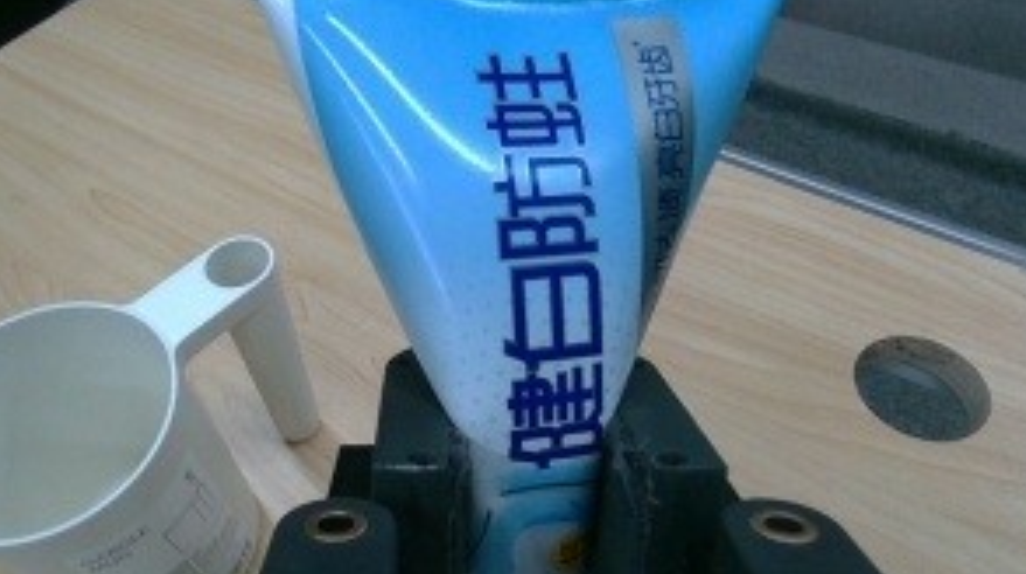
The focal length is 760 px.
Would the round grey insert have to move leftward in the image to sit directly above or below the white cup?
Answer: yes
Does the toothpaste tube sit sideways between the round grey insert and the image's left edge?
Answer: yes
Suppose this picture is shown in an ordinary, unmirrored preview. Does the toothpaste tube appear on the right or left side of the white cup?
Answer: right
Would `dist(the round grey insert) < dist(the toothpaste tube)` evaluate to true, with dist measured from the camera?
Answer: no
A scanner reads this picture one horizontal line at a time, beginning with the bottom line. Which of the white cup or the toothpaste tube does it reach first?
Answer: the white cup
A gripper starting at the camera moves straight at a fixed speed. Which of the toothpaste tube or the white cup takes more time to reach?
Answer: the white cup
